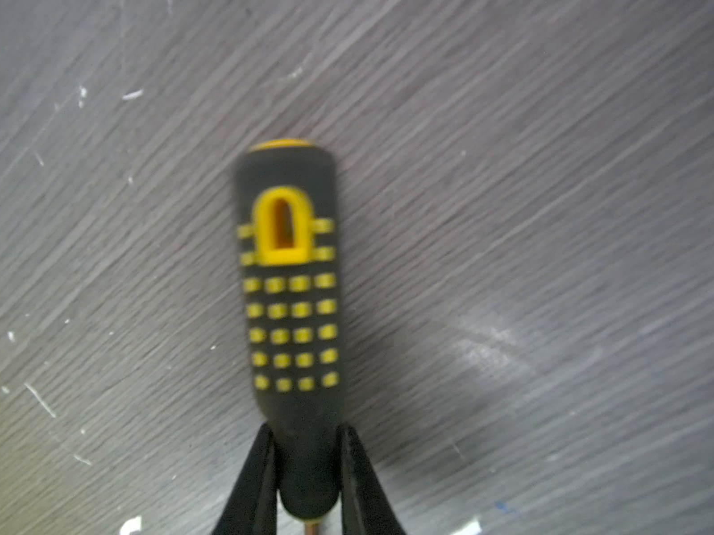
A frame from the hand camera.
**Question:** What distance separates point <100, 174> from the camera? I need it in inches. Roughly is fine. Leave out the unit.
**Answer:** 3

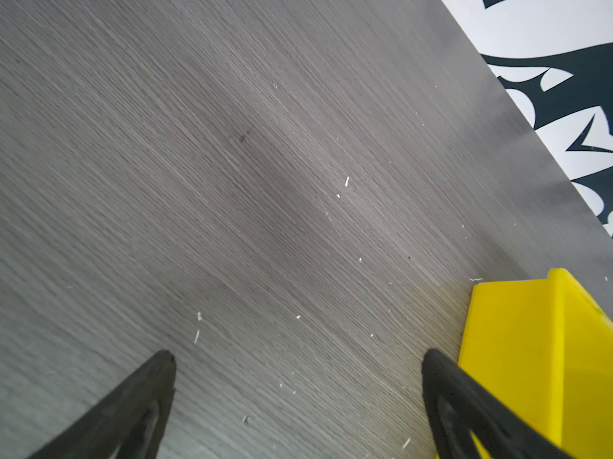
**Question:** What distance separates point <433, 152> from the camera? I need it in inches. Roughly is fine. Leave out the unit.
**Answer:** 12

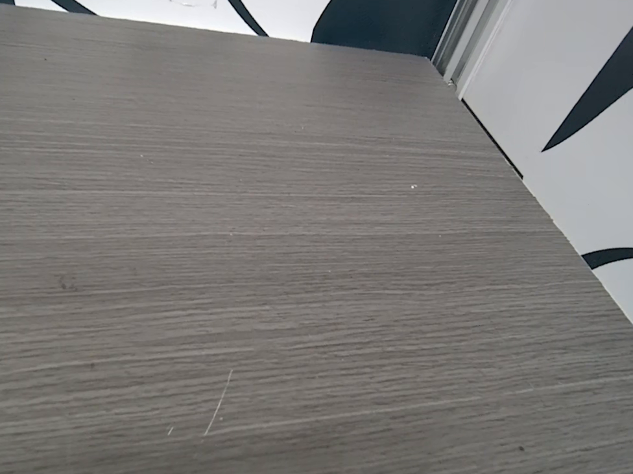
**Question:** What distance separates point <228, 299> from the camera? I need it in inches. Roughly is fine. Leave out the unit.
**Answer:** 8

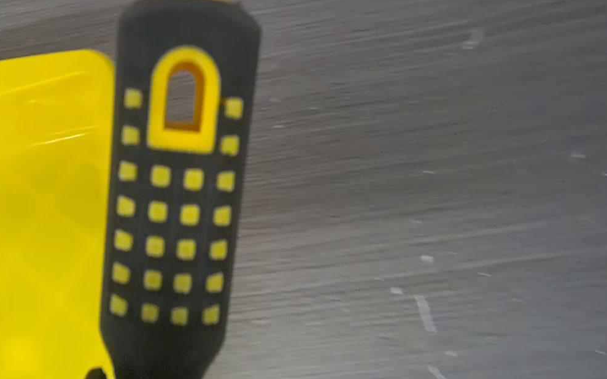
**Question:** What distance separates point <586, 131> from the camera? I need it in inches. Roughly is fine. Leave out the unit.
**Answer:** 10

